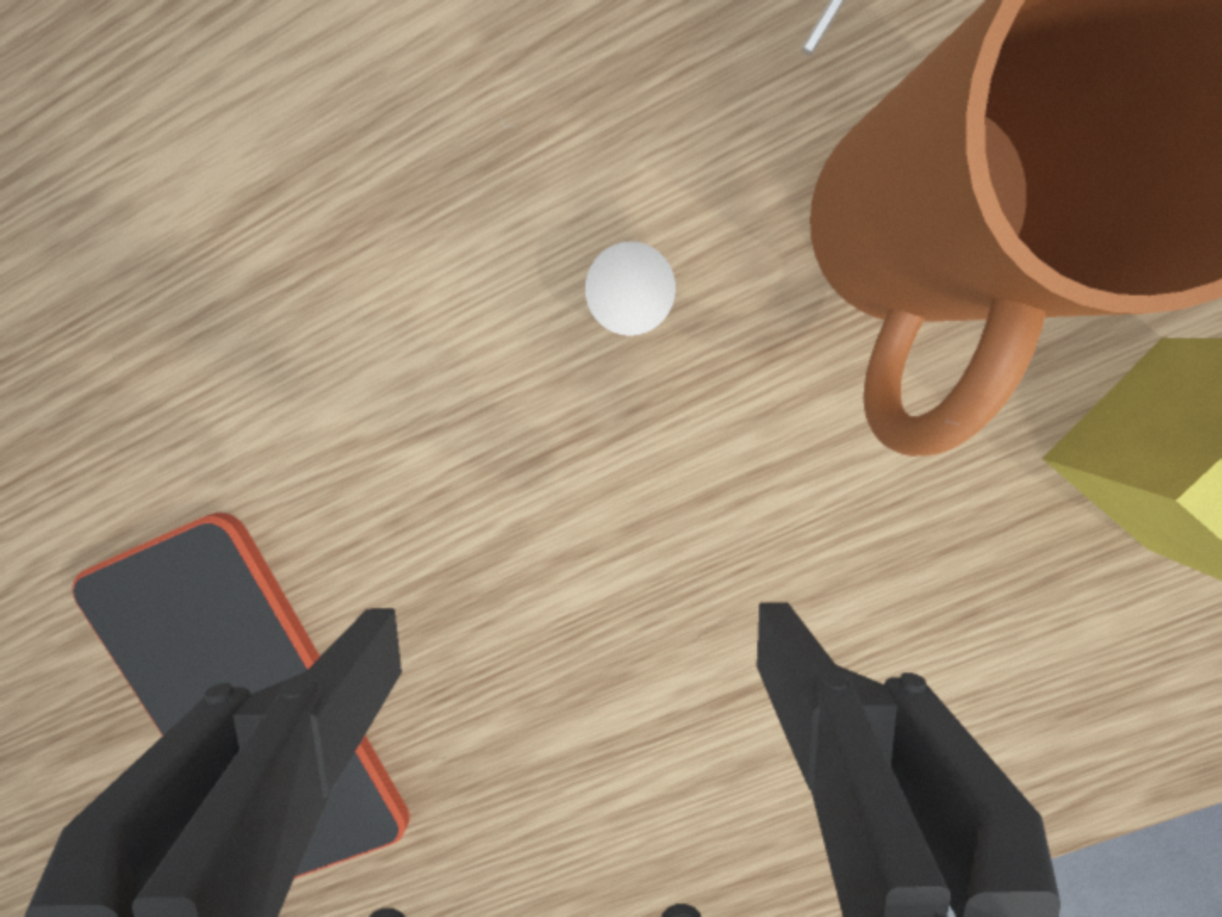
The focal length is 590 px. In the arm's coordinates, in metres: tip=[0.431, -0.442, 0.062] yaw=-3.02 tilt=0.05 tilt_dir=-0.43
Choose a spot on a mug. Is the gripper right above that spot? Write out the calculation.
Mug: pixel (1063, 177)
Where the gripper would land: (594, 553)
Offset right in the image ~ 0.135 m
Offset up in the image ~ 0.117 m
Image right, in the arm's axes = (cos(yaw), sin(yaw)) = (cos(-3.02), sin(-3.02)) = (-0.993, -0.121)
Image up, in the arm's axes = (-sin(yaw), cos(yaw)) = (0.121, -0.993)
Move = offset right * image right + offset up * image up = 0.135 * (-0.993, -0.121) + 0.117 * (0.121, -0.993) = (-0.120, -0.133) m
Goal = tip + move = (0.431, -0.442) + (-0.120, -0.133) = (0.311, -0.575) m
Length of the move = sqrt((-0.120)**2 + (-0.133)**2) = 0.179 m
Lined up (within 0.02 m)? 0.179 >= 0.02, so no
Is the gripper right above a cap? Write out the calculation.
Cap: pixel (630, 287)
Where the gripper would land: (594, 553)
Offset right in the image ~ 0.014 m
Offset up in the image ~ 0.092 m
Image right, in the arm's axes = (cos(yaw), sin(yaw)) = (cos(-3.02), sin(-3.02)) = (-0.993, -0.121)
Image up, in the arm's axes = (-sin(yaw), cos(yaw)) = (0.121, -0.993)
Move = offset right * image right + offset up * image up = 0.014 * (-0.993, -0.121) + 0.092 * (0.121, -0.993) = (-0.003, -0.093) m
Goal = tip + move = (0.431, -0.442) + (-0.003, -0.093) = (0.428, -0.535) m
Length of the move = sqrt((-0.003)**2 + (-0.093)**2) = 0.093 m
Lined up (within 0.02 m)? 0.093 >= 0.02, so no
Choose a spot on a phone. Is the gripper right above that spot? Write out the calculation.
Phone: pixel (236, 632)
Where the gripper would land: (594, 553)
Offset right in the image ~ -0.133 m
Offset up in the image ~ -0.027 m
Image right, in the arm's axes = (cos(yaw), sin(yaw)) = (cos(-3.02), sin(-3.02)) = (-0.993, -0.121)
Image up, in the arm's axes = (-sin(yaw), cos(yaw)) = (0.121, -0.993)
Move = offset right * image right + offset up * image up = -0.133 * (-0.993, -0.121) + (-0.027) * (0.121, -0.993) = (0.129, 0.043) m
Goal = tip + move = (0.431, -0.442) + (0.129, 0.043) = (0.560, -0.399) m
Length of the move = sqrt(0.129**2 + 0.043**2) = 0.136 m
Lined up (within 0.02 m)? 0.136 >= 0.02, so no
